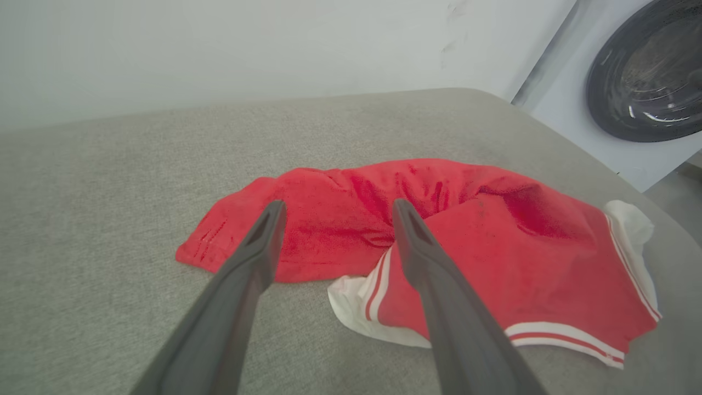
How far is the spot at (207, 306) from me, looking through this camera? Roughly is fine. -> About 6 cm.
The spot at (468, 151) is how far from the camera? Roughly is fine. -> About 35 cm.
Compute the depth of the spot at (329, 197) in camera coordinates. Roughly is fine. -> About 20 cm.
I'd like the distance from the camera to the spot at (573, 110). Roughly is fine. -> About 105 cm.
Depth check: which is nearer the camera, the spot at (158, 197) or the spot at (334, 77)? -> The spot at (158, 197).
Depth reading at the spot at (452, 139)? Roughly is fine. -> About 37 cm.
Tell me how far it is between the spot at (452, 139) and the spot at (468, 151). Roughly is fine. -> About 3 cm.
